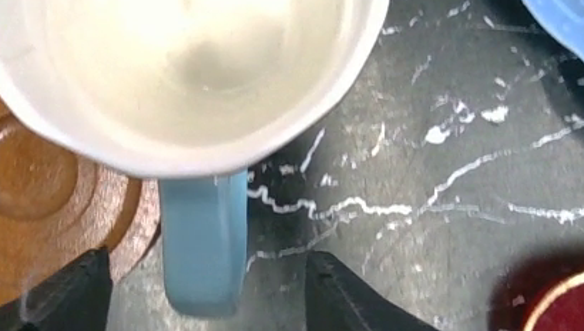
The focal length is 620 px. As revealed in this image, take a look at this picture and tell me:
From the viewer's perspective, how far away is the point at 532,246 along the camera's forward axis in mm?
233

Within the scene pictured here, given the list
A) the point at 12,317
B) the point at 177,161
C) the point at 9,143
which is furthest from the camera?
the point at 9,143

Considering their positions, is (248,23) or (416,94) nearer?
(248,23)

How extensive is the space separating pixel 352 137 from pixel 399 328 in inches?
5.47

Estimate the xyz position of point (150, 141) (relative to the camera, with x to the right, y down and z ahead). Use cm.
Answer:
(-2.7, -0.4, 11.7)

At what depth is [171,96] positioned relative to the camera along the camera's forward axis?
0.402 feet

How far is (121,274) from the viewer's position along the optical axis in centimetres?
22.4

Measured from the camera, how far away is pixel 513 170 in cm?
23.0

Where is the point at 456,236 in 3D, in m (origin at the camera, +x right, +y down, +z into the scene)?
(0.060, 0.026, 0.232)

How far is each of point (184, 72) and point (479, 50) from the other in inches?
5.36

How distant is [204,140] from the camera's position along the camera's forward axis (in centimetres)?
11.7

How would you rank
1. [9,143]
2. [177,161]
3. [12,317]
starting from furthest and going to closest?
[9,143]
[177,161]
[12,317]

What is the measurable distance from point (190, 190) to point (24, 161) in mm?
125

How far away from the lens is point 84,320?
11.5 centimetres

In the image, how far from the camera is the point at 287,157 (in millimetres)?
229

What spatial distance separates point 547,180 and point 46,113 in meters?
0.181

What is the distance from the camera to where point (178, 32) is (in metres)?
0.123

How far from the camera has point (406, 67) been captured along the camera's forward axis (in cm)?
22.6

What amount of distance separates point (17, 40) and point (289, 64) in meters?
0.052

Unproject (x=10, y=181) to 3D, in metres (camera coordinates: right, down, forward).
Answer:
(-0.105, 0.006, 0.220)

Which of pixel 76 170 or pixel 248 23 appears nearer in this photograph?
pixel 248 23

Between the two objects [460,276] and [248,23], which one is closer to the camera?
[248,23]
